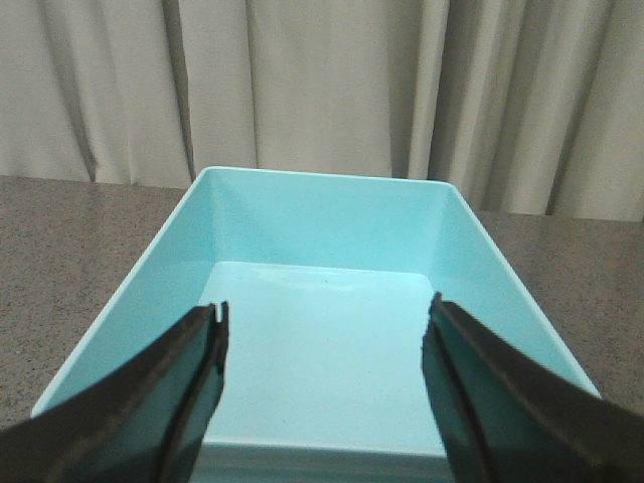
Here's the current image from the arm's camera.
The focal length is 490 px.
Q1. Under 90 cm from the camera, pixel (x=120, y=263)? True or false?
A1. true

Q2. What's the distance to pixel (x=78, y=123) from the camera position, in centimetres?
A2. Estimated at 66.9 cm.

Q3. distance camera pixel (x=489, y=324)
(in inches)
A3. 13.2 in from the camera.

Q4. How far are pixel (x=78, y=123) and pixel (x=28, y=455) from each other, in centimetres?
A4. Around 69.2 cm, point to point.

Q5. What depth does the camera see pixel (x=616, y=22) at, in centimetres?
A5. Roughly 61.3 cm from the viewpoint.

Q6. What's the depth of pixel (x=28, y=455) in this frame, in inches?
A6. 2.4 in, roughly.

